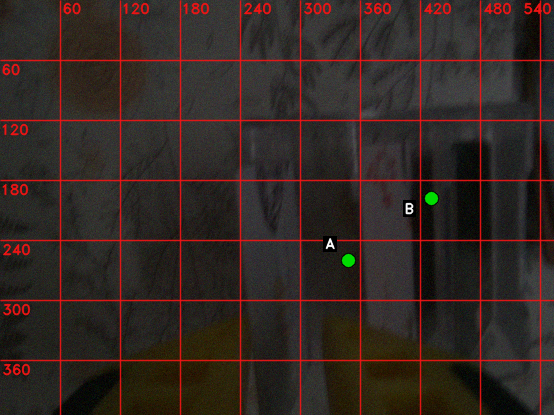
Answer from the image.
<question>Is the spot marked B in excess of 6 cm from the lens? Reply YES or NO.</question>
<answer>YES</answer>
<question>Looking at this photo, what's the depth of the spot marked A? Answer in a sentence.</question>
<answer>It's about 17 cm away.</answer>
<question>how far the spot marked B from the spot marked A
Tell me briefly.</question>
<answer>About 5 cm, straight-line.</answer>
